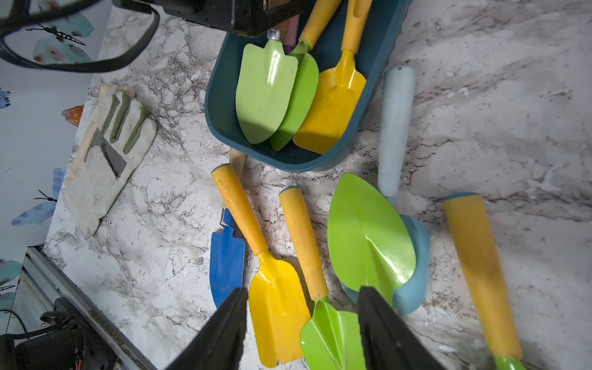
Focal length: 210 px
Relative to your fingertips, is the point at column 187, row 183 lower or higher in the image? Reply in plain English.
The point at column 187, row 183 is higher in the image.
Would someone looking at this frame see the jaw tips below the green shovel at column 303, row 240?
Yes.
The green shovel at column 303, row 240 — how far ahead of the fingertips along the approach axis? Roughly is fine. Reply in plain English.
Looking down the gripper's axis, the fingertips are behind the green shovel at column 303, row 240 by 9 cm.
